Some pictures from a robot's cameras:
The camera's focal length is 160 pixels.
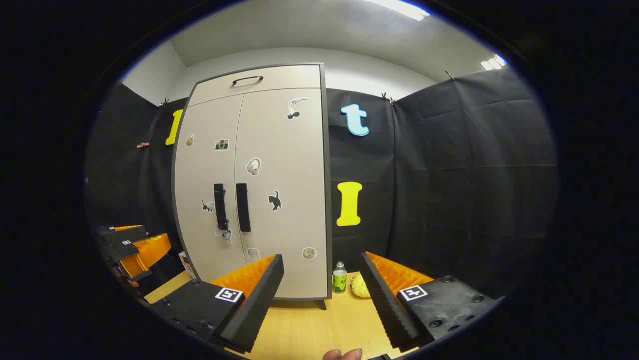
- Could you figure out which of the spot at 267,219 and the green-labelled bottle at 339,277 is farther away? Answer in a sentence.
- As for the spot at 267,219 and the green-labelled bottle at 339,277, the farther away is the green-labelled bottle at 339,277.
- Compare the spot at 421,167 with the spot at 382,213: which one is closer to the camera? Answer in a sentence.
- Of the spot at 421,167 and the spot at 382,213, the lower depth value goes to the spot at 421,167.
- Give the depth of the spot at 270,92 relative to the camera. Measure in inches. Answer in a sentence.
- From the viewpoint of this photo, the spot at 270,92 is 17.1 inches away.
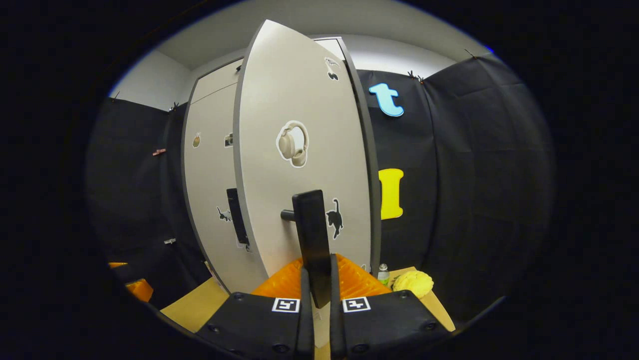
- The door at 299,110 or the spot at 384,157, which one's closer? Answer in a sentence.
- Looking at the spot at 384,157 and the door at 299,110, what sits nearer the lens is the door at 299,110.
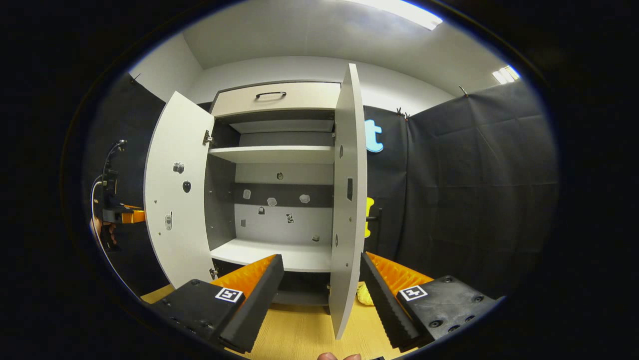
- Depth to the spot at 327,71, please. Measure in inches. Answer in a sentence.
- The spot at 327,71 sits 49.7 inches from the camera.
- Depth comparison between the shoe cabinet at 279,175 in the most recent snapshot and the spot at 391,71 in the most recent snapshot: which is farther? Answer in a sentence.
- As for the shoe cabinet at 279,175 in the most recent snapshot and the spot at 391,71 in the most recent snapshot, the farther away is the spot at 391,71 in the most recent snapshot.
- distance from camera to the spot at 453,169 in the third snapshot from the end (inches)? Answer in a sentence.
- Relative to the camera, the spot at 453,169 in the third snapshot from the end sits at a depth of 25.9 inches.
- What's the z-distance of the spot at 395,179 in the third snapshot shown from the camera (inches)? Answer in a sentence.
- The spot at 395,179 in the third snapshot shown lies at roughly 43.4 inches from the camera.
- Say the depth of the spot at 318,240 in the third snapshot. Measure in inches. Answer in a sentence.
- From the lens, the spot at 318,240 in the third snapshot is about 31.4 inches away.
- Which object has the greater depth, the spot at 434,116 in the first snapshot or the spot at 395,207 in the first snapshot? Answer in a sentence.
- Between the spot at 434,116 in the first snapshot and the spot at 395,207 in the first snapshot, the greater distance from the camera belongs to the spot at 395,207 in the first snapshot.
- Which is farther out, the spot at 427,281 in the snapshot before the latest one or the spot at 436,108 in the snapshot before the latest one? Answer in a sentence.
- Seen from the camera, of the spot at 427,281 in the snapshot before the latest one and the spot at 436,108 in the snapshot before the latest one the further one is the spot at 436,108 in the snapshot before the latest one.
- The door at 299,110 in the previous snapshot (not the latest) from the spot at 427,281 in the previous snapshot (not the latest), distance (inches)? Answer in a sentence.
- The actual distance between the door at 299,110 in the previous snapshot (not the latest) and the spot at 427,281 in the previous snapshot (not the latest) is close to 28.4 inches.
